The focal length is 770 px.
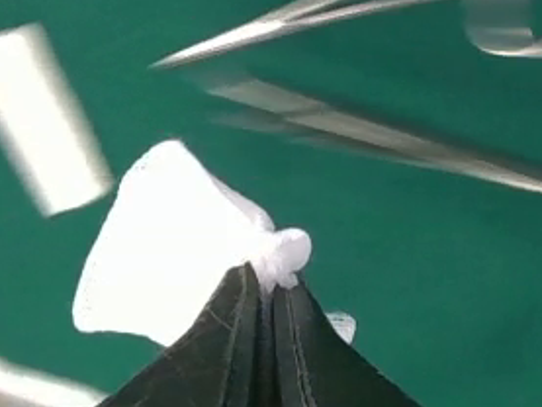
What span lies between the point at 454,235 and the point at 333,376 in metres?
0.172

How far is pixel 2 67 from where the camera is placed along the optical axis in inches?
10.59

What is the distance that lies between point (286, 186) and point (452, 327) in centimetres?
8.0

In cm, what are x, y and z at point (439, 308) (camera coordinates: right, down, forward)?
(6.0, 3.7, 27.4)

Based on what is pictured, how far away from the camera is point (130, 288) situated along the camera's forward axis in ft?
0.521

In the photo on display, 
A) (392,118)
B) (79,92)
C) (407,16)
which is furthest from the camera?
(79,92)

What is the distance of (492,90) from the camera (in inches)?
8.69

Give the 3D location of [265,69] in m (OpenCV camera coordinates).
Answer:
(-0.002, -0.042, 0.239)

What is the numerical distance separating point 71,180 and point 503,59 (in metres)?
0.163

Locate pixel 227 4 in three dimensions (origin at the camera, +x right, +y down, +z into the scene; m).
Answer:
(-0.013, -0.060, 0.230)

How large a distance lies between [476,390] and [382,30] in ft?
0.484

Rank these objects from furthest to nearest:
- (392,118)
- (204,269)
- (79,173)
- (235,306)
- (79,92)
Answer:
(79,173), (79,92), (392,118), (204,269), (235,306)

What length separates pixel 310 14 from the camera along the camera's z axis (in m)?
0.224

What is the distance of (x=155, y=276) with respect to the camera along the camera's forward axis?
154mm

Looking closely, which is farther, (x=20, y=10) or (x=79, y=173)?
(x=79, y=173)

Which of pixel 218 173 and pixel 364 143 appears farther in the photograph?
pixel 218 173

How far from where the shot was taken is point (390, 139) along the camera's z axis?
240 mm

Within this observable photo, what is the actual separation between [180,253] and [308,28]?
4.04 inches

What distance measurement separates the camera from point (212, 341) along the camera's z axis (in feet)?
0.339

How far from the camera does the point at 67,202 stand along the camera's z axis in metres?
0.299

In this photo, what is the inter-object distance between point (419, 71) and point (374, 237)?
0.212 feet

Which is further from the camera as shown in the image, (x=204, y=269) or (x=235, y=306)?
(x=204, y=269)

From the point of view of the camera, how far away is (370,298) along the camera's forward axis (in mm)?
281
